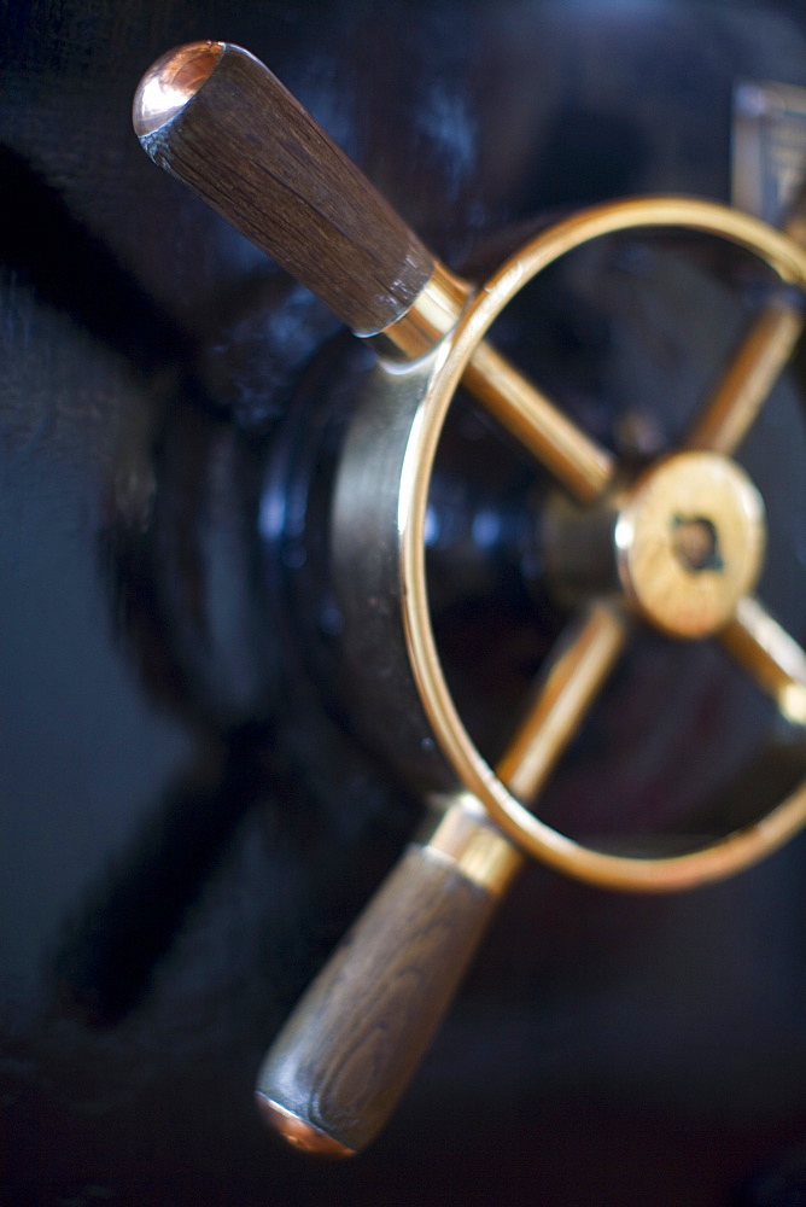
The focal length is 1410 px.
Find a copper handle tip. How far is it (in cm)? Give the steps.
Position in the image: (299, 1130)
Opposite edges: (255, 1101), (354, 1155)
Span in the image = √((354 − 255)² + (1155 − 1101)²) = 113 px
Actual span ≈ 3.3 cm
Distance = focal length × actual span ÷ span in the image = 1410 × 3.3 ÷ 113 = 41.2 cm
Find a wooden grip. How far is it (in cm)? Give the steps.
Position in the image: (373, 1008)
Opposite edges: (293, 1143), (455, 866)
Span in the image = √((455 − 293)² + (1143 − 866)²) = 321 px
Actual span ≈ 9.7 cm
Distance = focal length × actual span ÷ span in the image = 1410 × 9.7 ÷ 321 = 42.6 cm
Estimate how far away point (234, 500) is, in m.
0.51
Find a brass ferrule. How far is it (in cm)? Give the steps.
Position in the image: (472, 844)
Opposite edges: (438, 815), (510, 879)
Span in the image = √((510 − 438)² + (879 − 815)²) = 96 px
Actual span ≈ 3.1 cm
Distance = focal length × actual span ÷ span in the image = 1410 × 3.1 ÷ 96 = 45.5 cm
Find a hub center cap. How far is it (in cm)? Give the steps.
Position in the image: (690, 542)
Opposite edges: (676, 636), (705, 453)
Span in the image = √((705 − 676)² + (636 − 453)²) = 185 px
Actual span ≈ 6.4 cm
Distance = focal length × actual span ÷ span in the image = 1410 × 6.4 ÷ 185 = 48.8 cm
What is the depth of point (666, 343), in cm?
58.4
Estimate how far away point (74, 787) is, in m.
0.47
